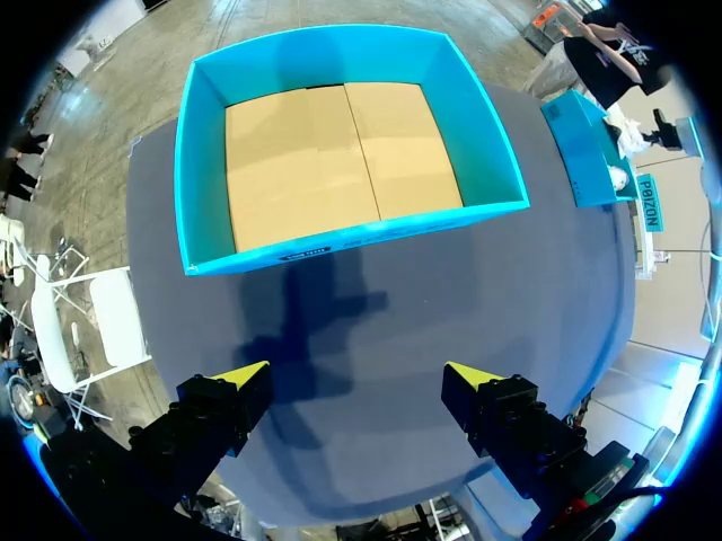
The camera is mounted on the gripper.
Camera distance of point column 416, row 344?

Its depth is about 0.354 metres.

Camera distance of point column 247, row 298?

Its depth is about 0.316 metres.

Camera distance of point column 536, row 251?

Its depth is about 0.386 metres.

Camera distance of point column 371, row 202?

Its depth is about 0.333 metres.

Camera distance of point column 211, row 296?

Its depth is about 0.307 metres.

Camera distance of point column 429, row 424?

Its depth is about 0.366 metres.

